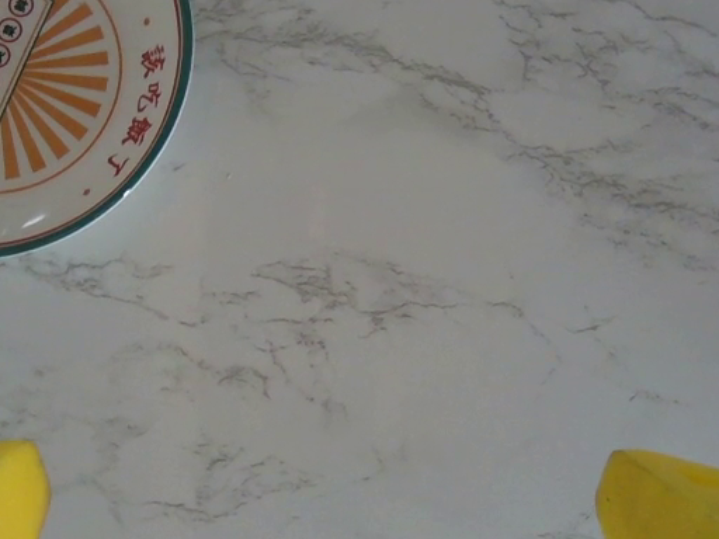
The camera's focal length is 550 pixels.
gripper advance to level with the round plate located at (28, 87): 21.7 centimetres
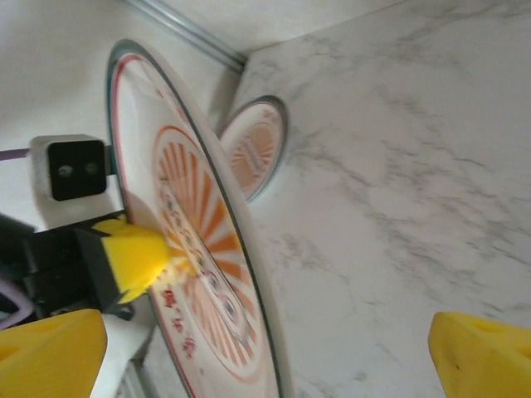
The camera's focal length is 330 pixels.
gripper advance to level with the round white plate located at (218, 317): 3.5 centimetres
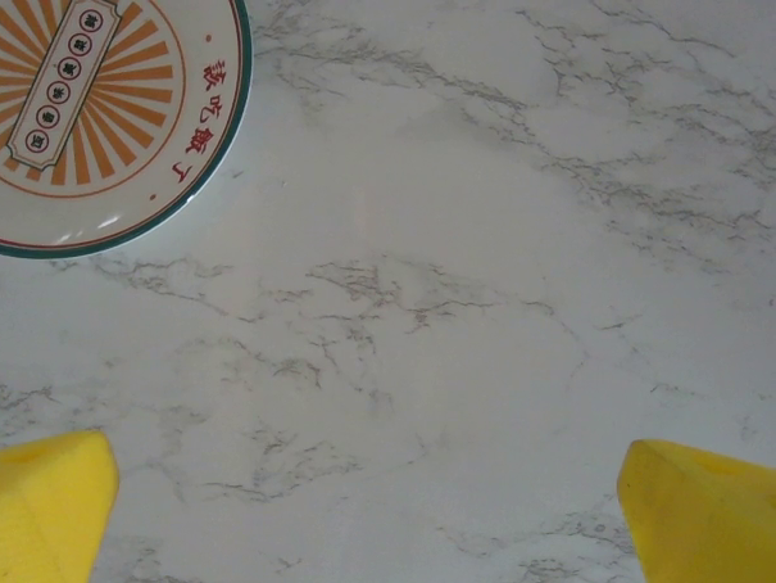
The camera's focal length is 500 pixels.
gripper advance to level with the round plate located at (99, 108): 21.2 centimetres
